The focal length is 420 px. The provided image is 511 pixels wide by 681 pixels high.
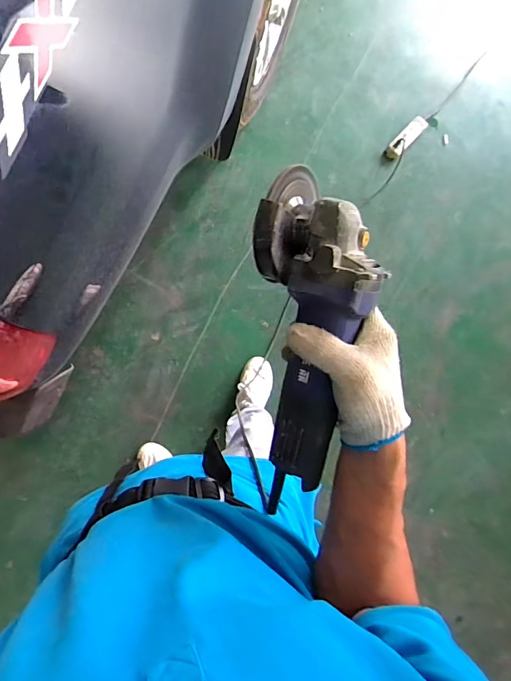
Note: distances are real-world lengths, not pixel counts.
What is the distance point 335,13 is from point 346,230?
5.144ft

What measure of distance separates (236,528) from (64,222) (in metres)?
0.375

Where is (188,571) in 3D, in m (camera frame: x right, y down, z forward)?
(-0.051, 0.178, 0.322)

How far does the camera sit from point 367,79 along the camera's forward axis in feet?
4.757

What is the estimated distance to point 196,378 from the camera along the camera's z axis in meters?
1.431

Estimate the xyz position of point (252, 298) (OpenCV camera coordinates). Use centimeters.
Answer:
(-1.1, -14.6, 143.6)

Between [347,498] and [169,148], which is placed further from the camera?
[169,148]

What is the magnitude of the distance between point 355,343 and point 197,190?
1182 millimetres

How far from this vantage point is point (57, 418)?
1.349 meters

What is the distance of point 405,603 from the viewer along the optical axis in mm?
380

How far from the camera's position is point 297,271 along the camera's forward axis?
354mm

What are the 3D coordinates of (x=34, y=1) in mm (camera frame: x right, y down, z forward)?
(-160, -245, 303)

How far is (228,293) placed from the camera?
1.461 meters

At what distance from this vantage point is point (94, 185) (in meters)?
0.506

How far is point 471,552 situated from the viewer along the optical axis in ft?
4.223

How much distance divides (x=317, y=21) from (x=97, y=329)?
1.358 m

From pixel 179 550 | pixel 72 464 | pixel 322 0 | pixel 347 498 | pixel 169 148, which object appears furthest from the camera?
pixel 322 0

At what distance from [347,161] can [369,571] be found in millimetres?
1343

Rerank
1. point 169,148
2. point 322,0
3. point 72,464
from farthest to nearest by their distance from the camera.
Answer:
1. point 322,0
2. point 72,464
3. point 169,148

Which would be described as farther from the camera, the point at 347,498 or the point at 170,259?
the point at 170,259

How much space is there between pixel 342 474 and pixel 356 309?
164 millimetres

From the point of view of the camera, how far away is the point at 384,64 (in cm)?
146.5

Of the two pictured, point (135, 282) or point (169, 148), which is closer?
point (169, 148)
